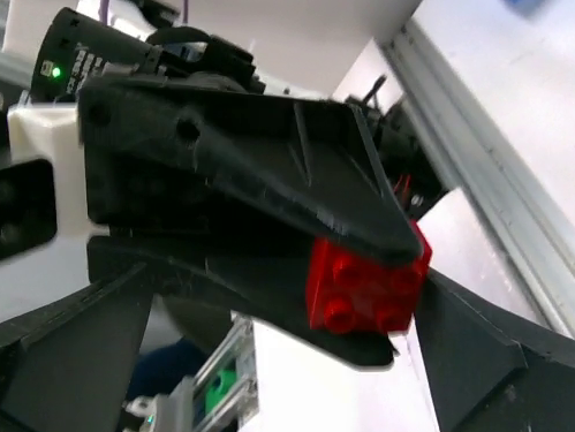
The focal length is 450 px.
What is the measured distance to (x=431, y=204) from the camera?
0.53 metres

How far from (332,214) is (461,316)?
4.1 centimetres

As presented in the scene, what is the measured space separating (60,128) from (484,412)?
177mm

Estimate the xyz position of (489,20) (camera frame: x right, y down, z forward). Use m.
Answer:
(0.248, -0.240, 0.545)

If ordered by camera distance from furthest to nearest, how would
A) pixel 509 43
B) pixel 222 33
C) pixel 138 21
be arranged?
pixel 222 33 → pixel 509 43 → pixel 138 21

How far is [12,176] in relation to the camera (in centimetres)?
17.5

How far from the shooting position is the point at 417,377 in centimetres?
47.8

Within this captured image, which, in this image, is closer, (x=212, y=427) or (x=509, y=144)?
(x=509, y=144)

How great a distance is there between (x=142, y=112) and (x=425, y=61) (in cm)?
58.8

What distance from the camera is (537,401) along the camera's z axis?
0.228 ft

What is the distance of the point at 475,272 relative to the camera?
44.4 centimetres

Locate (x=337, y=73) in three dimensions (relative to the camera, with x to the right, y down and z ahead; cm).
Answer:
(9.1, -26.2, 82.5)

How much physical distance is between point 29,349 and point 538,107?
48.4cm

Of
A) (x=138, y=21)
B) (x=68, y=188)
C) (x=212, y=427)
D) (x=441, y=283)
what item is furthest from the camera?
(x=212, y=427)

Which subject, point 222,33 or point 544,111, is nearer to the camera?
point 544,111

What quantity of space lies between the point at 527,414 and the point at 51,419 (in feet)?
0.29

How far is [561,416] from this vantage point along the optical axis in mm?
63

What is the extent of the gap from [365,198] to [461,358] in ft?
0.16

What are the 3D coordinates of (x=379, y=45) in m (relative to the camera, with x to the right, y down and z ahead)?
(0.161, -0.297, 0.781)

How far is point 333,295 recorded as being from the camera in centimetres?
13.0

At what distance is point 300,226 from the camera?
5.10 inches

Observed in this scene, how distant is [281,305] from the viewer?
5.75 inches

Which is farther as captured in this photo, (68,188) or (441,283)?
(68,188)
